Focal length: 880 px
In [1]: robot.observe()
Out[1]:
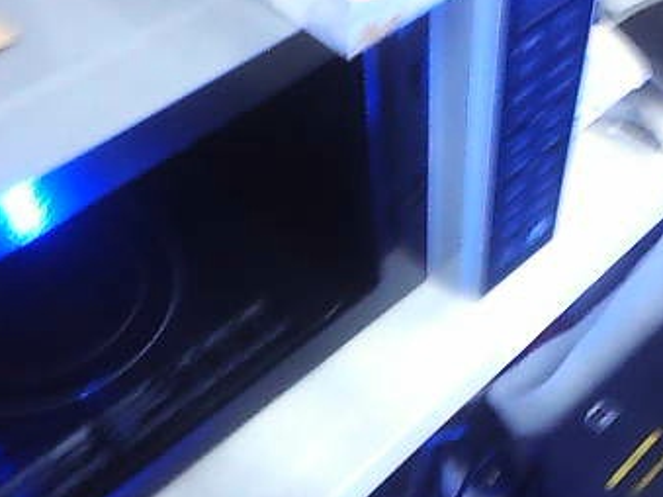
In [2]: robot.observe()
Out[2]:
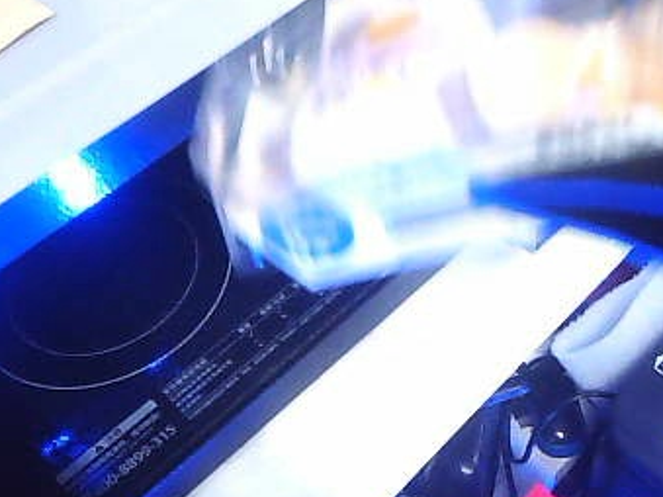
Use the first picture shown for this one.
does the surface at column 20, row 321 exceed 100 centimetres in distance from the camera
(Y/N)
N
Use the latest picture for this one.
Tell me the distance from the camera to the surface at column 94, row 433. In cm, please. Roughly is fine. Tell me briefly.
49 centimetres or so.
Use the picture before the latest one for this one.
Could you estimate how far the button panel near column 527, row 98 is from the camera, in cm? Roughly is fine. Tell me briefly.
About 45 centimetres from the camera.
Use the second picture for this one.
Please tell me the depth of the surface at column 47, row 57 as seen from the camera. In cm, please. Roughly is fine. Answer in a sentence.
The surface at column 47, row 57 sits about 34 centimetres away.
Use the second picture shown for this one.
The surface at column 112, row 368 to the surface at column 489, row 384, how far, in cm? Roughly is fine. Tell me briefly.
Around 22 centimetres, point to point.
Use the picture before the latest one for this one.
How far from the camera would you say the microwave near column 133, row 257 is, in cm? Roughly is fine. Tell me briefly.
Estimated at 57 centimetres.
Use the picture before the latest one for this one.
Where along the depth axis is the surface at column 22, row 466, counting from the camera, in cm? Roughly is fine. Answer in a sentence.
That's 48 centimetres.
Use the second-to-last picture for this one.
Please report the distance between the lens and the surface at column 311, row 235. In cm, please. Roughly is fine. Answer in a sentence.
That's 57 centimetres.
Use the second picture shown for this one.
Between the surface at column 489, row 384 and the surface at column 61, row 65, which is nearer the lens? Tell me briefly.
Closer: the surface at column 61, row 65
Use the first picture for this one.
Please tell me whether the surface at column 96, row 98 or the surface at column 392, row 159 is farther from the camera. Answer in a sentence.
I'd go with the surface at column 392, row 159.
